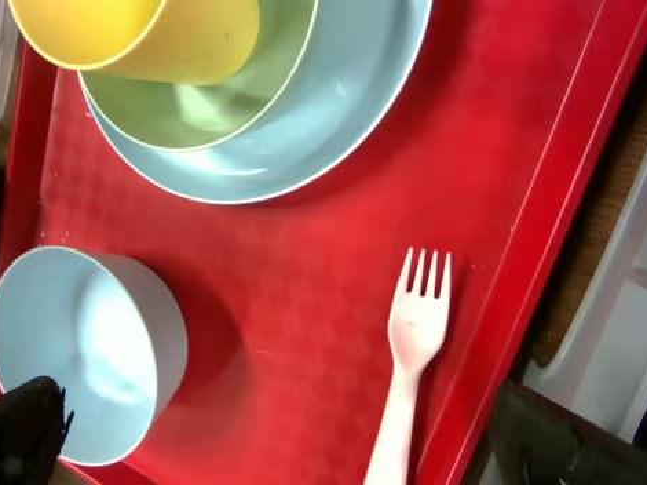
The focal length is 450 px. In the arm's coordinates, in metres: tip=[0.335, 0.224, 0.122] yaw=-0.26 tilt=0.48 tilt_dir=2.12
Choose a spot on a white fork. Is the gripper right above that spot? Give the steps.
White fork: pixel (419, 313)
Where the gripper would land: (371, 284)
Gap right in the picture ≈ 0.022 m
Gap up in the picture ≈ -0.011 m
Picture right, in the arm's axes = (cos(yaw), sin(yaw)) = (cos(-0.26), sin(-0.26)) = (0.966, -0.257)
Picture up, in the arm's axes = (-sin(yaw), cos(yaw)) = (0.257, 0.966)
Move = gap right × picture right + gap up × picture up = 0.022 × (0.966, -0.257) + (-0.011) × (0.257, 0.966) = (0.018, -0.016) m
New position = tip + move = (0.335, 0.224) + (0.018, -0.016) = (0.353, 0.208) m
Length of the move = √(0.018² + (-0.016)²) = 0.024 m
Lined up (within 0.02 m)? 0.024 ≥ 0.02, so no
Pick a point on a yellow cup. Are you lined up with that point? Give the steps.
Yellow cup: pixel (152, 35)
Where the gripper would land: (371, 284)
Gap right in the picture ≈ -0.057 m
Gap up in the picture ≈ 0.094 m
Picture right, in the arm's axes = (cos(yaw), sin(yaw)) = (cos(-0.26), sin(-0.26)) = (0.966, -0.257)
Picture up, in the arm's axes = (-sin(yaw), cos(yaw)) = (0.257, 0.966)
Move = gap right × picture right + gap up × picture up = -0.057 × (0.966, -0.257) + 0.094 × (0.257, 0.966) = (-0.031, 0.105) m
New position = tip + move = (0.335, 0.224) + (-0.031, 0.105) = (0.304, 0.329) m
Length of the move = √((-0.031)² + 0.105²) = 0.109 m
Lined up (within 0.02 m)? 0.109 ≥ 0.02, so no
